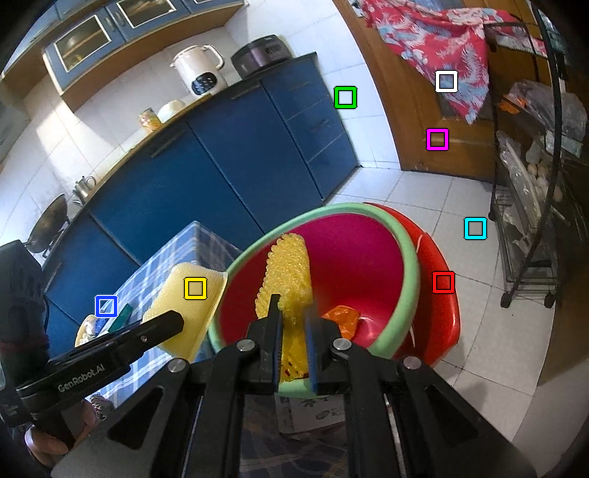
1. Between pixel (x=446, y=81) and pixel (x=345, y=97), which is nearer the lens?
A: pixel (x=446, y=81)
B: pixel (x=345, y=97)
A
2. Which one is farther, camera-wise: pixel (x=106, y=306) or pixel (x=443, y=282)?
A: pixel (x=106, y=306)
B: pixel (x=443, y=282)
A
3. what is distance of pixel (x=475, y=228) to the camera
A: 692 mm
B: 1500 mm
A
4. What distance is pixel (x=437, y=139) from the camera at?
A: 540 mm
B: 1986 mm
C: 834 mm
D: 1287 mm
C
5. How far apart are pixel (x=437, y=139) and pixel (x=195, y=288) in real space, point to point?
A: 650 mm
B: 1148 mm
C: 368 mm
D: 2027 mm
B
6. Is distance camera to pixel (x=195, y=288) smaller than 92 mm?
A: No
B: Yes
A
